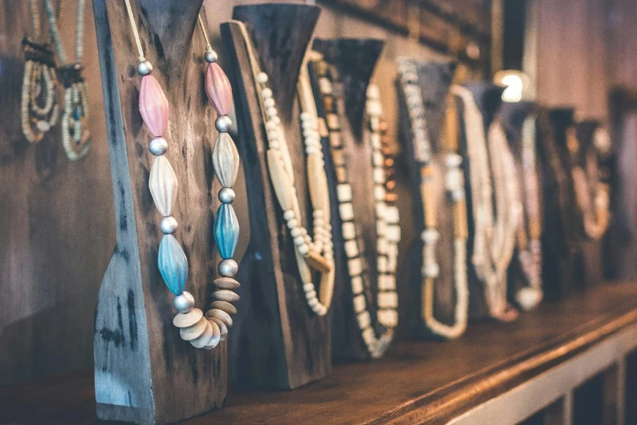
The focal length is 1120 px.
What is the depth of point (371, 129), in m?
1.23
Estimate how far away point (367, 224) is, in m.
1.20
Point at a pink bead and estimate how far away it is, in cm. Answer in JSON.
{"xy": [153, 105], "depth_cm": 89.2}
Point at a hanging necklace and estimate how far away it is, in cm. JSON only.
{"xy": [347, 213], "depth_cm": 113.9}
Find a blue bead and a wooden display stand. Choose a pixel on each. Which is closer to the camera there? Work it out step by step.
Blue bead: at (173, 264), depth ≈ 88.7 cm
Wooden display stand: at (270, 248), depth ≈ 102.0 cm
Comparison: 88.7 < 102.0
Closer to the camera: blue bead
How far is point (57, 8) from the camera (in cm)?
102.7
